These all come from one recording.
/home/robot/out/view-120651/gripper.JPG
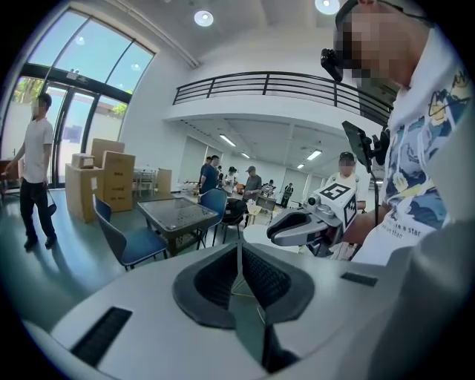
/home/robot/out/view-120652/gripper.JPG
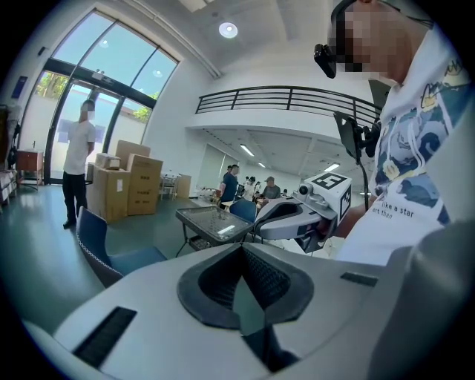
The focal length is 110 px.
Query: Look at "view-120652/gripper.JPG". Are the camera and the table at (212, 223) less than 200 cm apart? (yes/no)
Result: Yes
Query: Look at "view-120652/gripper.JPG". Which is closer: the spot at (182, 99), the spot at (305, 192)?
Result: The spot at (305, 192)
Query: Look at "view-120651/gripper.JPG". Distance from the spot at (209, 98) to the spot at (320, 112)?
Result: Roughly 262 cm
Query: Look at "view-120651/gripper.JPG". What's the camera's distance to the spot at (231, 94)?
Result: Roughly 236 cm
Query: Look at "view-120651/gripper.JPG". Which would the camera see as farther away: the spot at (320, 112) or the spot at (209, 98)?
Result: The spot at (209, 98)
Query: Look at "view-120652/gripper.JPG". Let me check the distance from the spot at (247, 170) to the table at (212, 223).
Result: Roughly 577 cm
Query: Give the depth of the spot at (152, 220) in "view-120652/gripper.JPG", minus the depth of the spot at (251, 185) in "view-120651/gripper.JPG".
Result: -126 cm
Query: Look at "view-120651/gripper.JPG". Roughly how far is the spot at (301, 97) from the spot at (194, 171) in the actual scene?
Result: Roughly 521 cm
